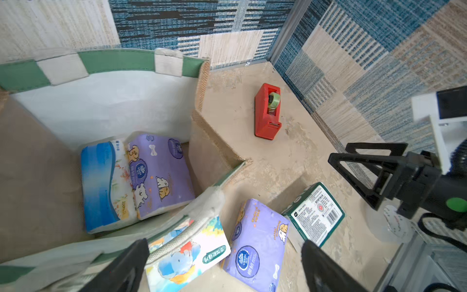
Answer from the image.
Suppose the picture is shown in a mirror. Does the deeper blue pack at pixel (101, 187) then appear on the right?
yes

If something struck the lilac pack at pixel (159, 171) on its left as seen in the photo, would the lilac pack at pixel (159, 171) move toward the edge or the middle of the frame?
the middle

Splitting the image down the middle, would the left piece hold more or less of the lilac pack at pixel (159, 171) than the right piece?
more

